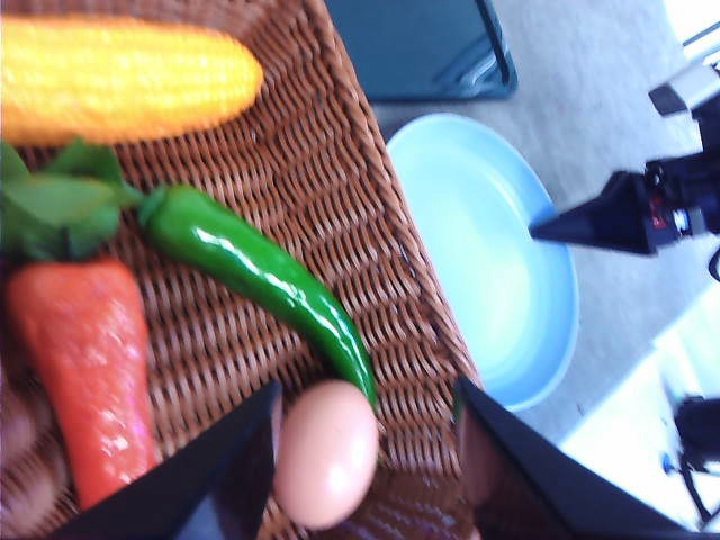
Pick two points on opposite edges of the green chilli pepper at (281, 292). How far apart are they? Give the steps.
Physical size ≈ 12.4 cm
Opposite edges: (148, 195), (368, 356)
Apparent size = √((368 - 148)² + (356 - 195)²) = 273 px
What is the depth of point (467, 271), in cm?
36.5
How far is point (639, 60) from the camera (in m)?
0.689
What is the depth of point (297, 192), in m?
0.270
